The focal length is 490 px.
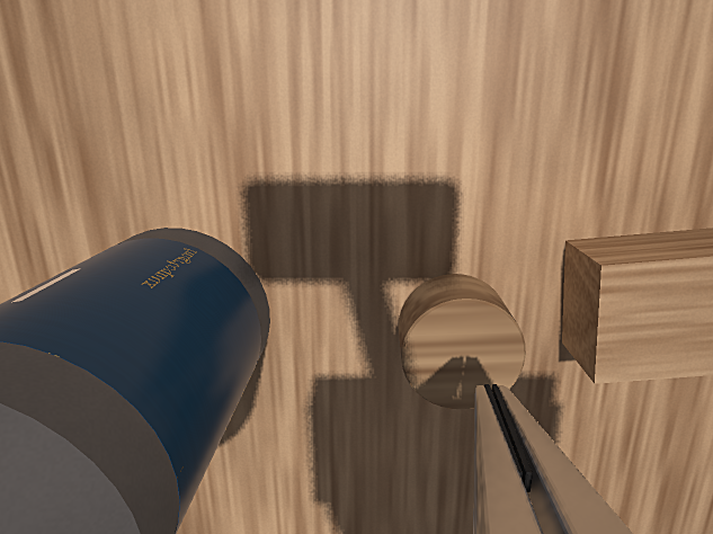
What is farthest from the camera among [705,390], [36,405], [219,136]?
[705,390]

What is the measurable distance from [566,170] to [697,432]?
0.12 metres

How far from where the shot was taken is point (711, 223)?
16.3 centimetres

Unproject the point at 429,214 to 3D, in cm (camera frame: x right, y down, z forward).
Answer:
(2.5, -1.8, 16.7)

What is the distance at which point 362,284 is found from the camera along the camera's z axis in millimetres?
175

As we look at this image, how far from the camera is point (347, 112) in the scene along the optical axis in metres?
0.16

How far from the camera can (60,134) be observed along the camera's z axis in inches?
6.45

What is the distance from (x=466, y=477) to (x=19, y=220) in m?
0.20

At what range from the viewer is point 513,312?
17.6 cm

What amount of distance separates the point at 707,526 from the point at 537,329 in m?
0.12

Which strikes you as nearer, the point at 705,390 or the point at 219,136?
the point at 219,136

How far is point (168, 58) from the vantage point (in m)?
0.15

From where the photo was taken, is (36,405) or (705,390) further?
(705,390)

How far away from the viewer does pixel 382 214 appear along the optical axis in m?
0.17

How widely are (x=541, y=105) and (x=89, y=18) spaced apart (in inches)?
5.63

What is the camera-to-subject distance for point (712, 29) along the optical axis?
5.72 inches

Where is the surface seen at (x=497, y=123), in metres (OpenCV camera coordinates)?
(0.046, -0.046, 0.156)
